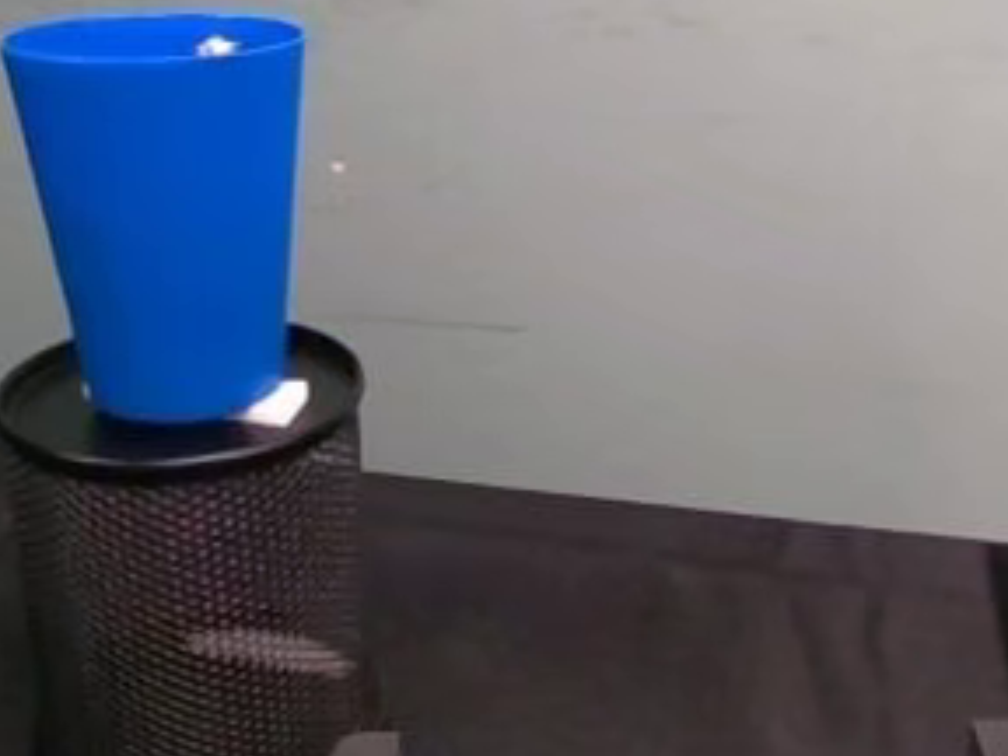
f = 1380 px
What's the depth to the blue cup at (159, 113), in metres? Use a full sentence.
The camera sees the blue cup at (159, 113) at a depth of 0.266 m.
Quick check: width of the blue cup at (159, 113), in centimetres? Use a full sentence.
The blue cup at (159, 113) is approximately 5.0 cm in width.
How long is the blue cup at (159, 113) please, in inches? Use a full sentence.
The true length of the blue cup at (159, 113), not its pixel size, is 3.7 in.
